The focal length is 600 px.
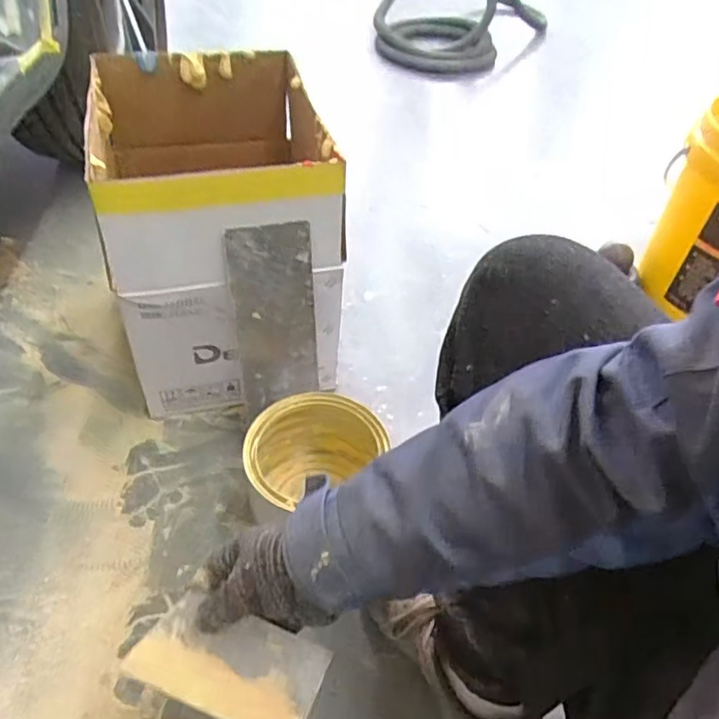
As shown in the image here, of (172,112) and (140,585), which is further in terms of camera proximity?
(172,112)

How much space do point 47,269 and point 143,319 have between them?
1.506 ft

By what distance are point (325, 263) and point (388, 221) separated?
48.3 cm

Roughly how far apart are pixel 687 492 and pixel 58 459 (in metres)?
0.75

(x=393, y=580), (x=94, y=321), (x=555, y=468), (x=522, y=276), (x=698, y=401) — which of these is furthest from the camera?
(x=94, y=321)

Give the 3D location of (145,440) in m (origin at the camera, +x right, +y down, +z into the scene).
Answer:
(-0.289, 0.108, 0.810)

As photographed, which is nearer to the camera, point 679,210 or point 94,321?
point 679,210

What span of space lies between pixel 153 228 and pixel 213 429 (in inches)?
12.34

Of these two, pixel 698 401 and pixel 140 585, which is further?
pixel 140 585

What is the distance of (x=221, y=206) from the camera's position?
0.65m

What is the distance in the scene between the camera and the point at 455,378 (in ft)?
1.51

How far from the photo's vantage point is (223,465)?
801 millimetres

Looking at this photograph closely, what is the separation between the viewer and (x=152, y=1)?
4.820 ft

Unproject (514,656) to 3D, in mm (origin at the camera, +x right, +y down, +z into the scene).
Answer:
(127, 242, 490)

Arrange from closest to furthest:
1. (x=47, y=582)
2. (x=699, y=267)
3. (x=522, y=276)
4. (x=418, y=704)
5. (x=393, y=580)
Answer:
(x=393, y=580) < (x=522, y=276) < (x=418, y=704) < (x=47, y=582) < (x=699, y=267)

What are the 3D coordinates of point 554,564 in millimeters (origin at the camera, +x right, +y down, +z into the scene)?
(114, 120, 351)

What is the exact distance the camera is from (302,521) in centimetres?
41.9

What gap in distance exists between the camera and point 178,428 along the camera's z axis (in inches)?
32.77

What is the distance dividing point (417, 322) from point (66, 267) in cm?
62.2

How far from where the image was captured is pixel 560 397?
340 millimetres

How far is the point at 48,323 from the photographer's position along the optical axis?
96.7 cm

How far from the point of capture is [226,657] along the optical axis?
0.46 meters

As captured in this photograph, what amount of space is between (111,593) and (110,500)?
11.8 centimetres
